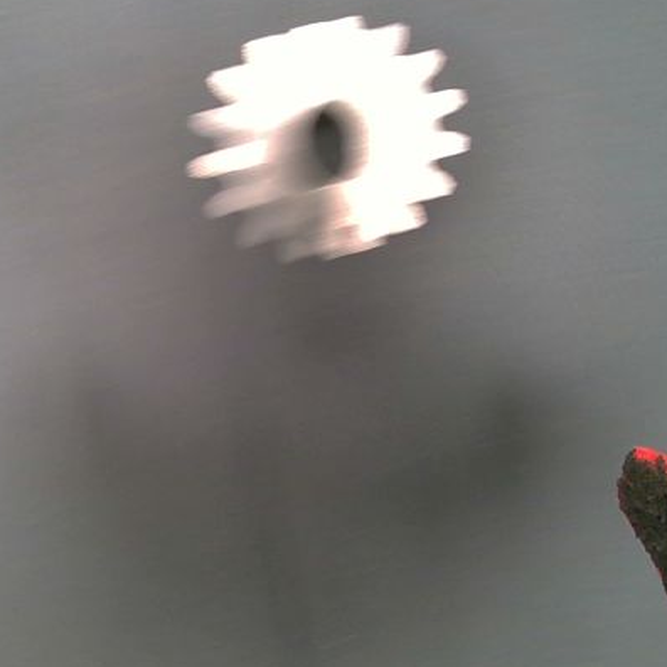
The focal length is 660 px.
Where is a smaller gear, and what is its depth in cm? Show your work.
Location: (297, 164)
Endpoints: (304, 28), (352, 252)
Apparent size = √((352 − 304)² + (252 − 28)²) = 229 px
Actual size ≈ 4.3 cm
Depth = focal length × actual size ÷ apparent size = 660 × 4.3 ÷ 229 = 12.4 cm
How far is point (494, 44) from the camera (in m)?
0.14
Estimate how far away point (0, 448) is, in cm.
17.1
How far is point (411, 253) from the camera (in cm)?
15.5
